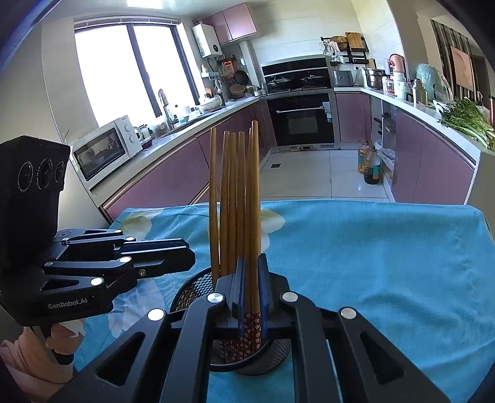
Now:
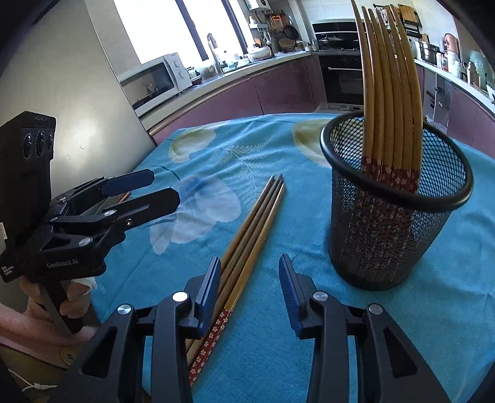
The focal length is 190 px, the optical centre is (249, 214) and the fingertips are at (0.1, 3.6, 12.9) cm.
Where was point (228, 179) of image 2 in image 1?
[157, 278]
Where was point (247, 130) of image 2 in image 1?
[174, 223]
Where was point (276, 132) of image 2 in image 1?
[196, 228]
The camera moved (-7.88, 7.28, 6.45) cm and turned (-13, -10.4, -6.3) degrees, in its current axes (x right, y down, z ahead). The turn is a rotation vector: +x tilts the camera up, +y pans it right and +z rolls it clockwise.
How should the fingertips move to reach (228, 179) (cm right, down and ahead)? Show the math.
Same point in image 1: (157, 278)
Lens distortion: too large to triangulate
Estimated depth ≈ 25.5 cm
Right of the camera = (x - centre x) × depth / focal length = (228 - 249) × 25.5 / 190 = -2.8 cm
Down from the camera = (y - centre y) × depth / focal length = (179 - 214) × 25.5 / 190 = -4.7 cm
From the fingertips = (right, down, depth) - fingertips = (-2.8, -4.7, 25.5) - (0.1, 3.6, 12.9) = (-2.9, -8.3, 12.6) cm
Is that point where the fingertips would close? no
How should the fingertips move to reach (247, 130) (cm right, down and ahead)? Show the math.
Same point in image 1: (174, 223)
Lens distortion: too large to triangulate
Estimated depth ≈ 31.9 cm
Right of the camera ≈ -0.4 cm
Down from the camera ≈ -15.2 cm
From the fingertips = (right, down, depth) - fingertips = (-0.4, -15.2, 31.9) - (0.1, 3.6, 12.9) = (-0.5, -18.8, 19.0) cm
Is that point where the fingertips would close? no
